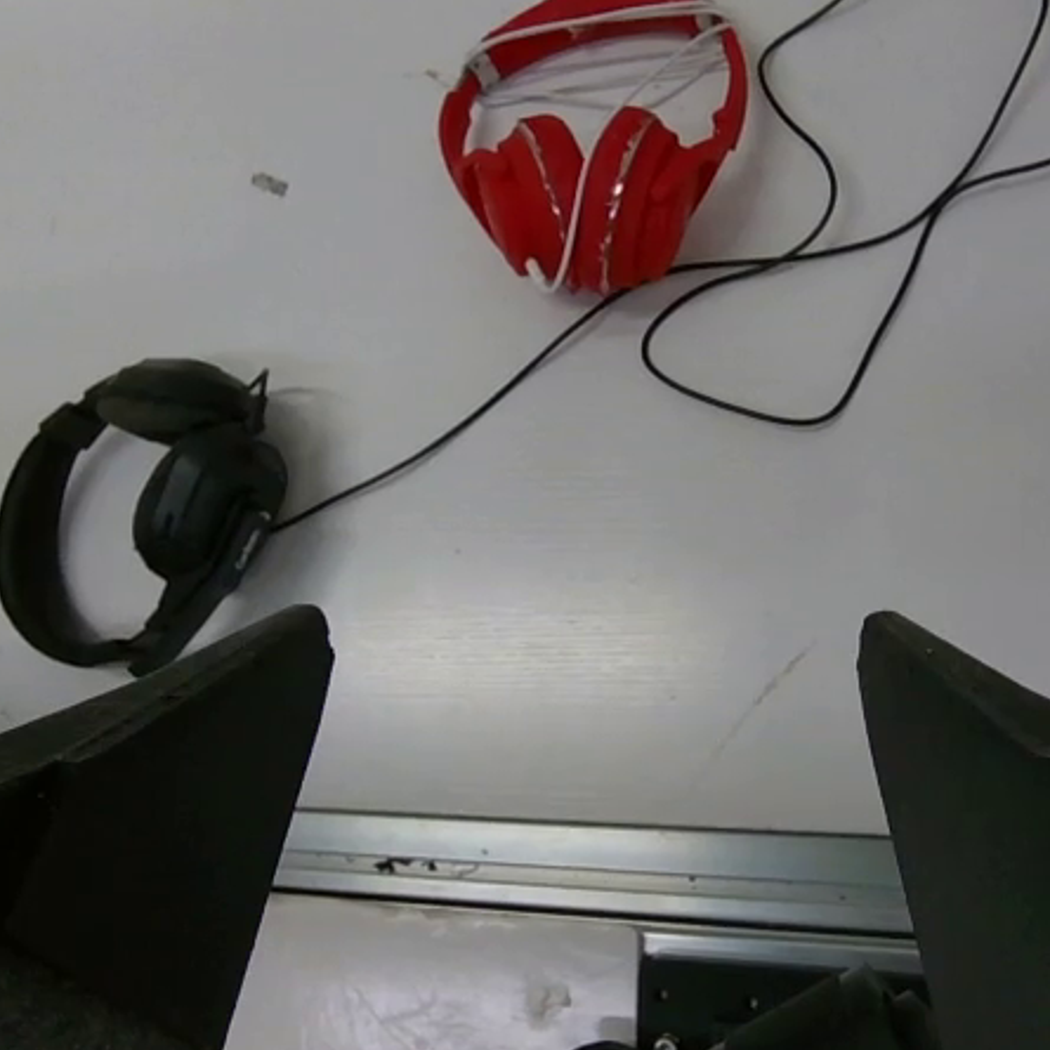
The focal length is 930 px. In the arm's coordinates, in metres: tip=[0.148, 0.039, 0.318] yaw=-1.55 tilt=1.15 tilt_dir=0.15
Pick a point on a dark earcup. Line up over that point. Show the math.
Dark earcup: at (161, 399)
Where the gripper would land: (798, 712)
Error right in the picture ≈ -0.320 m
Error up in the picture ≈ 0.162 m
Picture right, in the arm's axes = (cos(yaw), sin(yaw)) = (cos(-1.55), sin(-1.55)) = (0.021, -1.000)
Picture up, in the arm's axes = (-sin(yaw), cos(yaw)) = (1.000, 0.021)
Move = error right * picture right + error up * picture up = -0.320 * (0.021, -1.000) + 0.162 * (1.000, 0.021) = (0.155, 0.323) m
Goal = tip + move = (0.148, 0.039) + (0.155, 0.323) = (0.303, 0.362) m
Distance to move = sqrt(0.155^2 + 0.323^2) = 0.358 m
Lined up to begin with (within 0.02 m)? 0.358 >= 0.02, so no
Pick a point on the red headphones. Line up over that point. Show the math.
Red headphones: at (638, 197)
Where the gripper would land: (798, 712)
Error right in the picture ≈ -0.057 m
Error up in the picture ≈ 0.239 m
Picture right, in the arm's axes = (cos(yaw), sin(yaw)) = (cos(-1.55), sin(-1.55)) = (0.021, -1.000)
Picture up, in the arm's axes = (-sin(yaw), cos(yaw)) = (1.000, 0.021)
Move = error right * picture right + error up * picture up = -0.057 * (0.021, -1.000) + 0.239 * (1.000, 0.021) = (0.238, 0.062) m
Goal = tip + move = (0.148, 0.039) + (0.238, 0.062) = (0.386, 0.101) m
Distance to move = sqrt(0.238^2 + 0.062^2) = 0.246 m
Lined up to begin with (within 0.02 m)? 0.246 >= 0.02, so no
